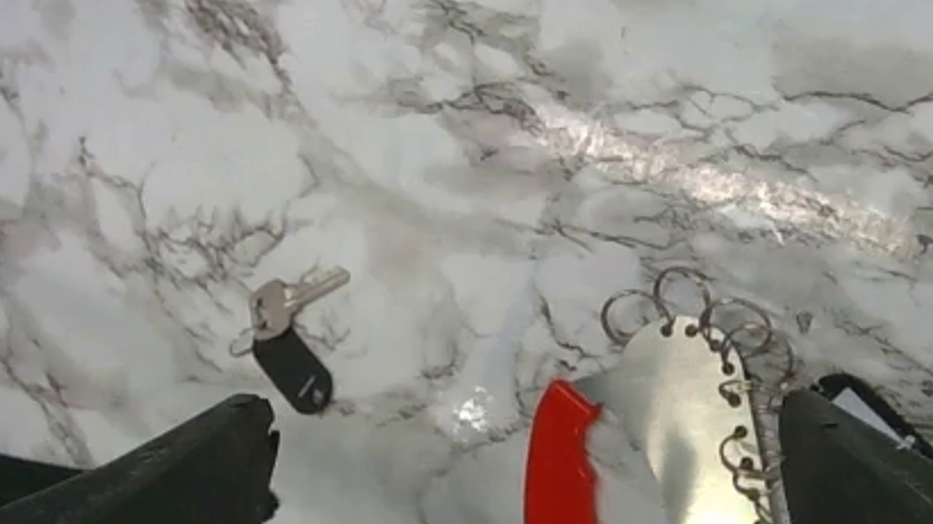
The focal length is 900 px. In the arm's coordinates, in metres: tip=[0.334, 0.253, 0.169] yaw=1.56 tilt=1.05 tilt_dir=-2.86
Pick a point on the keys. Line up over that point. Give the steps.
Keys: pixel (290, 342)
Going straight down, the gripper lands at: (759, 400)
Offset right in the picture: about -0.196 m
Offset up in the picture: about 0.026 m
Picture right, in the arm's axes = (cos(yaw), sin(yaw)) = (cos(1.56), sin(1.56)) = (0.011, 1.000)
Picture up, in the arm's axes = (-sin(yaw), cos(yaw)) = (-1.000, 0.011)
Move = offset right * picture right + offset up * picture up = -0.196 * (0.011, 1.000) + 0.026 * (-1.000, 0.011) = (-0.028, -0.196) m
Goal = tip + move = (0.334, 0.253) + (-0.028, -0.196) = (0.306, 0.057) m
Length of the move = sqrt((-0.028)^2 + (-0.196)^2) = 0.198 m
Lined up to begin with (within 0.02 m)? 0.198 >= 0.02, so no
